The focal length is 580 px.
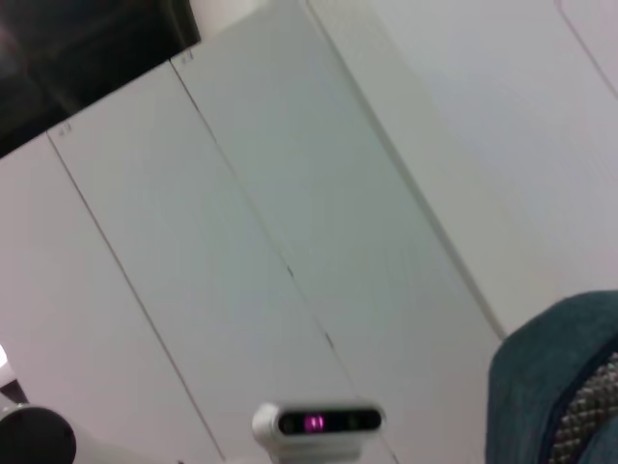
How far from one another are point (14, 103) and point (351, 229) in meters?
3.601

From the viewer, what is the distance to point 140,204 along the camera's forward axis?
1.460 metres

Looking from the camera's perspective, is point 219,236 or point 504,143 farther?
point 219,236

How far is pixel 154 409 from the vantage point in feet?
4.591

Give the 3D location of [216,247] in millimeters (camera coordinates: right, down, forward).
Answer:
(-242, 34, 1437)

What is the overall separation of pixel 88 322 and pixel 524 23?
1188mm

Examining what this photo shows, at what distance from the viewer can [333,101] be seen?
144.3 centimetres

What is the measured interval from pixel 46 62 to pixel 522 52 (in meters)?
3.961

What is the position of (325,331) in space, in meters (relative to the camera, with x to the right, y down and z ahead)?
(0.025, 0.231, 1.390)

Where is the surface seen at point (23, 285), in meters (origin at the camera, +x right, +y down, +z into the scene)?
(-0.715, 0.126, 1.447)

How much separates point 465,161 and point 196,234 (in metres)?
0.714

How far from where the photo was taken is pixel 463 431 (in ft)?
4.408

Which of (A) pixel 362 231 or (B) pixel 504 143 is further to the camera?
(A) pixel 362 231

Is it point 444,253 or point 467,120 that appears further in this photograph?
point 444,253

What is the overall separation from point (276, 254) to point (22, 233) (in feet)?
2.078

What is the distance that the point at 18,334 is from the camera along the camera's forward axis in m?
1.433

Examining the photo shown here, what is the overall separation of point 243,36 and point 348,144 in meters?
0.383

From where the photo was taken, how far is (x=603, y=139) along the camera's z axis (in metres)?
0.655

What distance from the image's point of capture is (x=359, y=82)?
1.340 m

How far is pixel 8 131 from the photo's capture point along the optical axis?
4.331 m

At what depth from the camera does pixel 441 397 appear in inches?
53.24
